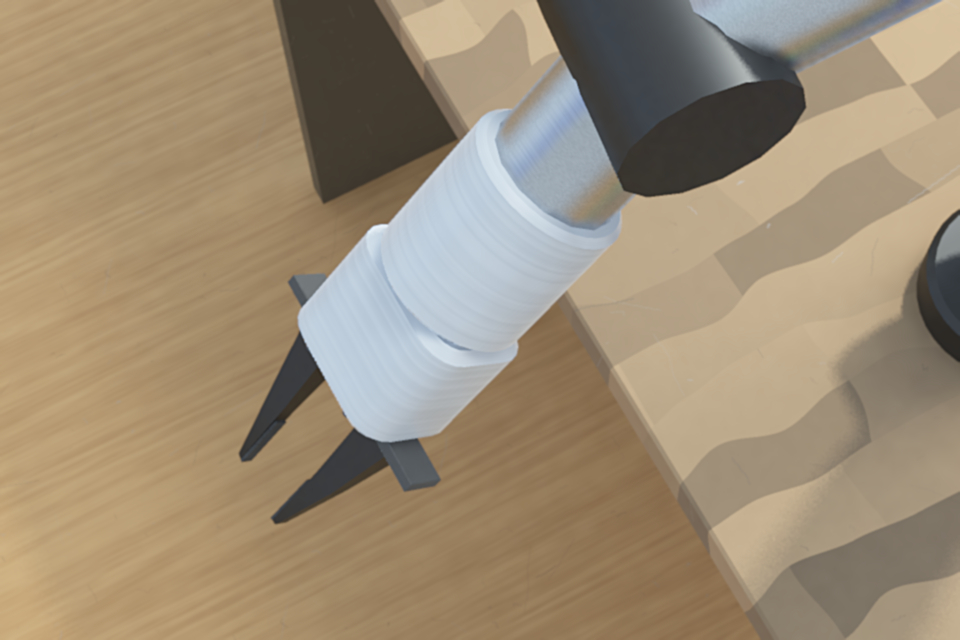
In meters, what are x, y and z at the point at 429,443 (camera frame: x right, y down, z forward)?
(-0.044, 0.108, 1.637)

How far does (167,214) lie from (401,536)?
378mm

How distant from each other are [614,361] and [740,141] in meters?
0.342

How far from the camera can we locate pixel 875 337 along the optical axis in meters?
1.016

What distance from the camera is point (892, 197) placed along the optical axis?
3.441ft

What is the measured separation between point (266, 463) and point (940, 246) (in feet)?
2.573

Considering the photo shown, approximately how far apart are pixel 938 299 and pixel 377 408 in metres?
0.365

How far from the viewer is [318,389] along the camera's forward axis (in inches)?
65.30

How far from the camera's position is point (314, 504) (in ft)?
2.716

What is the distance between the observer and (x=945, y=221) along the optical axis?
1.008 meters

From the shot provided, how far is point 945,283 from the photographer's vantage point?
99.0 centimetres

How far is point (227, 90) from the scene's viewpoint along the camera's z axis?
1777mm

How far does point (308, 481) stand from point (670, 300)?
28.2 cm

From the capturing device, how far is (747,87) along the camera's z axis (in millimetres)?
646

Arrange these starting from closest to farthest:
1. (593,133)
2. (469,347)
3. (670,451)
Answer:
(593,133), (469,347), (670,451)

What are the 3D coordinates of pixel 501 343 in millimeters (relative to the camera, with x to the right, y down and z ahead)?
(9, 9, 750)

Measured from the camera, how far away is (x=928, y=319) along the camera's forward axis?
1006mm

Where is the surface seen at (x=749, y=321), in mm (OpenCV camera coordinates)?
(147, 1, 1021)

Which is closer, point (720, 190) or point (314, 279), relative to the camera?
point (314, 279)

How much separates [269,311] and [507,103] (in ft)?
2.152

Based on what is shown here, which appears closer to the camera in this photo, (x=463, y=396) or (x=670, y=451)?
(x=463, y=396)

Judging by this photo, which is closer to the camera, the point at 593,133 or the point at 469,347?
the point at 593,133

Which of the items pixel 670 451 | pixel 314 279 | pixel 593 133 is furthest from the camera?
pixel 670 451
